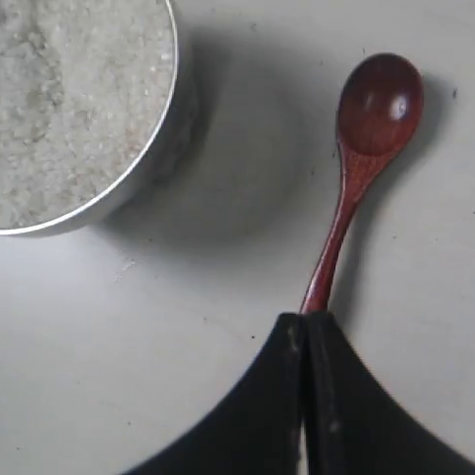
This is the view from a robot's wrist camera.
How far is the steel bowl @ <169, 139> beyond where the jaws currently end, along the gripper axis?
0.103 meters
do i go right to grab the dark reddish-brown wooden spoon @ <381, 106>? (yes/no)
Yes
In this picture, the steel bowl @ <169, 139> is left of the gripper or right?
Left
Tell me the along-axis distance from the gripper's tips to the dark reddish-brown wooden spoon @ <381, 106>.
0.137 meters
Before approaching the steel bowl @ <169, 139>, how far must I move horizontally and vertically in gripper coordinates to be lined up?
Left by 0.057 meters, then up by 0.031 meters
